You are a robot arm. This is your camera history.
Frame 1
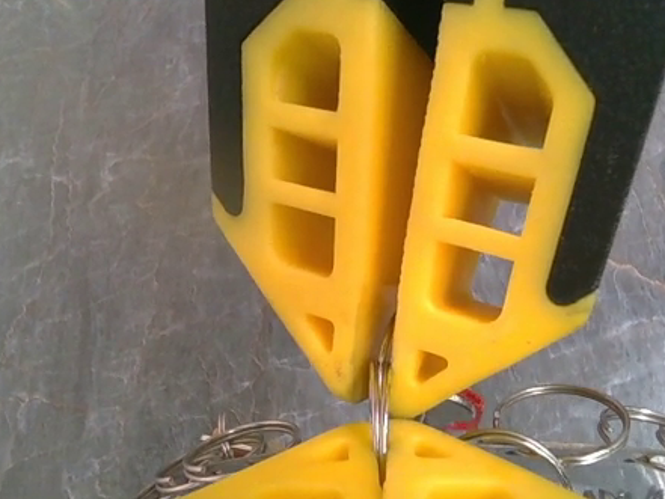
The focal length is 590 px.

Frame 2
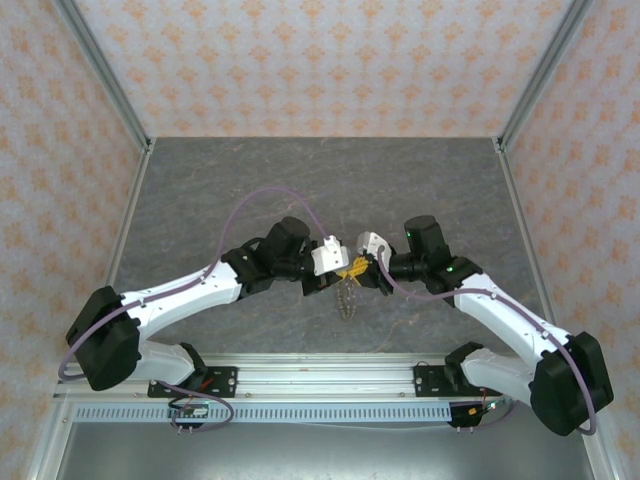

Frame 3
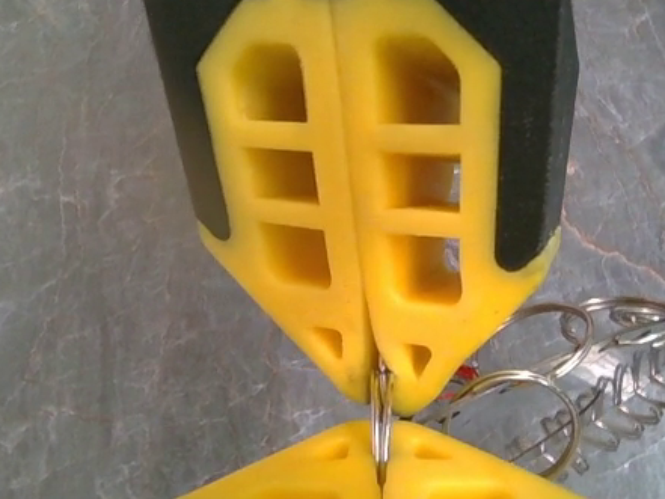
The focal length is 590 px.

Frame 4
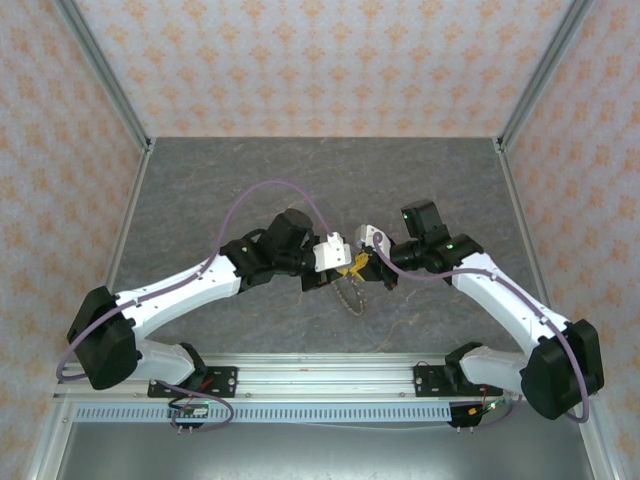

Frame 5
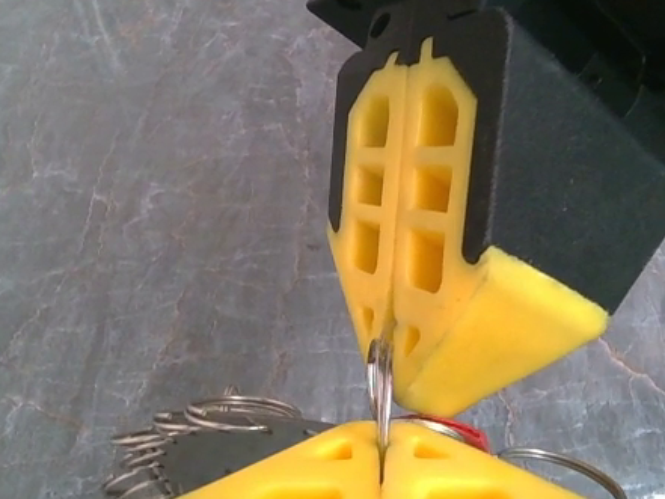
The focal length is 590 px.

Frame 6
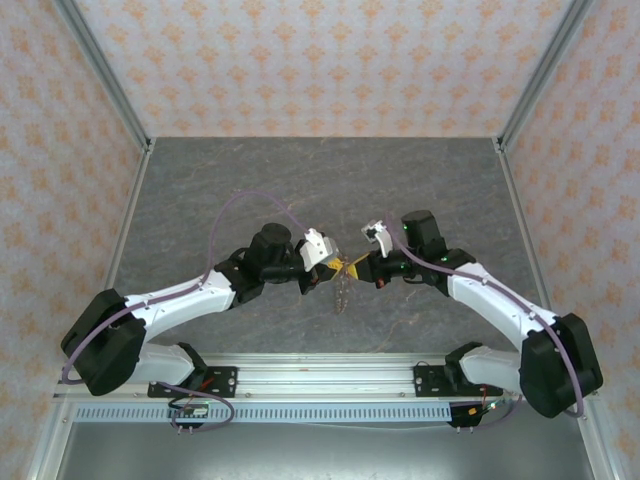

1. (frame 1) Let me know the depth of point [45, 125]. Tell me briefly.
Depth: 36.6 centimeters.
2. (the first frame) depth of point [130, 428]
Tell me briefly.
That's 27.0 centimeters.
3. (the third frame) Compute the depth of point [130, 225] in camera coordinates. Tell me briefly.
Depth: 34.1 centimeters.
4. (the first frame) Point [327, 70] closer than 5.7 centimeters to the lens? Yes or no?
No.
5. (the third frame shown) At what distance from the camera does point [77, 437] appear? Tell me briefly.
The depth is 29.4 centimeters.
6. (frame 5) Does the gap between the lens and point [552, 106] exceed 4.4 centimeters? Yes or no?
Yes.
